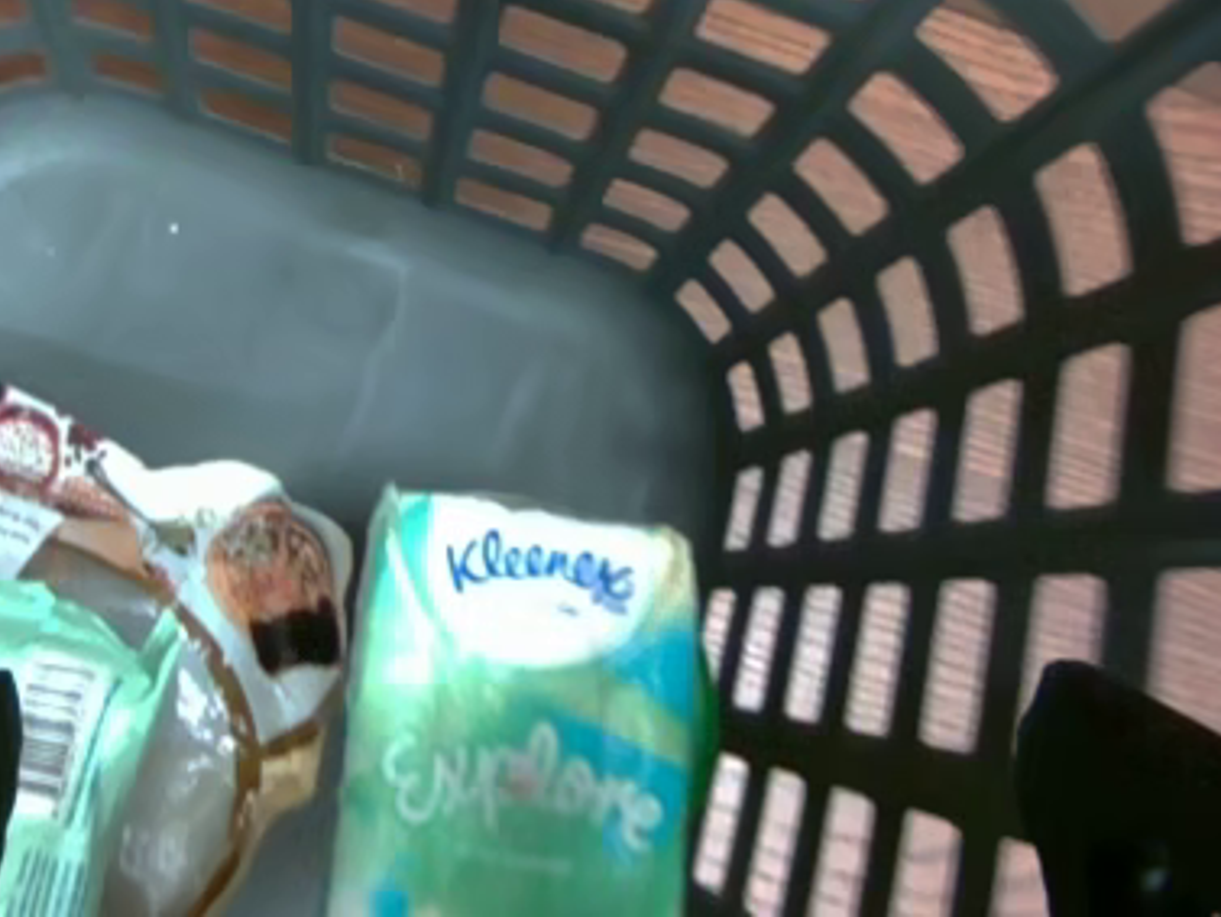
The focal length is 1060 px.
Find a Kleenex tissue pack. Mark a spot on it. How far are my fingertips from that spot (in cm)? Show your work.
Where the fingertips would meet: at (491, 708), depth ≈ 9.5 cm
Kleenex tissue pack: at (532, 737), depth ≈ 15.4 cm
Ahead = object depth − fingertip depth = 15.4 − 9.5 = 5.9 cm
Right of the fingertips ≈ 0.5 cm
Down from the fingertips ≈ 2.5 cm
Distance = √(ahead² + right² + down²) = √(5.9² + 0.5² + 2.5²) = 6.4 cm
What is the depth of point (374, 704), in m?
0.155
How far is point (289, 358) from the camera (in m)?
0.283
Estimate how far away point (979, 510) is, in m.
0.169
